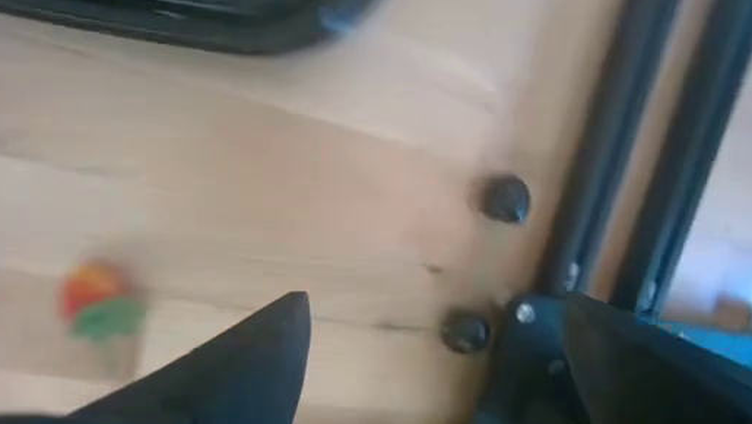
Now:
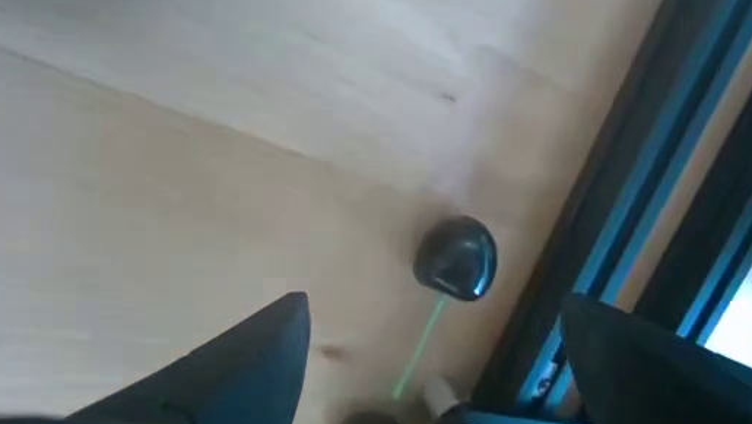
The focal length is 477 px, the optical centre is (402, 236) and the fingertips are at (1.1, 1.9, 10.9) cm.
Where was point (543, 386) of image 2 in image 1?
[572, 280]
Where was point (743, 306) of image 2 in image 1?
[715, 233]
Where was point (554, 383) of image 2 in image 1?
[579, 279]
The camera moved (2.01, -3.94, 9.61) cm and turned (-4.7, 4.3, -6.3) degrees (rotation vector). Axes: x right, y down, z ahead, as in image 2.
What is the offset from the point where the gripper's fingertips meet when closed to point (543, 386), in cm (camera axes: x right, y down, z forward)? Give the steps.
Match in image 1: (572, 280)
Lens distortion: small
Without the rotation = (572, 280) rotated by (4.7, -4.3, 6.3) degrees = (528, 256)
Shift in y = 256 - 386 = -130 px
Pixels from centre = 256 - 236 = 20 px
Depth = (focal length * move down - pixels from centre * move ahead) / shift = (477 * (-3.94) - 20 * 9.61) / (-130) = (-1879.38 - 192.2) / (-130) = -2071.58 / (-130) = 15.9 cm
Right of the camera = (x - centre x) * depth / focal length = (543 - 402) * 15.9 / 477 = 4.7 cm
Down from the camera = (y - centre y) * depth / focal length = (386 - 236) * 15.9 / 477 = 5.0 cm
From the fingertips = (right, down, depth) - fingertips = (4.7, 5.0, 15.9) - (1.1, 1.9, 10.9) = (3.6, 3.1, 5.0) cm
Between the fingers? no
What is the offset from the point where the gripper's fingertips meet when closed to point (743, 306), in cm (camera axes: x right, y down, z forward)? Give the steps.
Match in image 1: (715, 233)
Lens distortion: small
Without the rotation = (715, 233) rotated by (4.7, -4.3, 6.3) degrees = (667, 226)
Shift in y = 226 - 306 = -80 px
Pixels from centre = 226 - 236 = -10 px
Depth = (focal length * move down - pixels from centre * move ahead) / shift = (477 * (-3.94) - (-10) * 9.61) / (-80) = (-1879.38 - (-96.1)) / (-80) = -1783.28 / (-80) = 22.3 cm
Right of the camera ~ 16.2 cm
Down from the camera ~ 3.3 cm
From the fingertips = (right, down, depth) - fingertips = (16.2, 3.3, 22.3) - (1.1, 1.9, 10.9) = (15.1, 1.4, 11.4) cm
Between the fingers? no
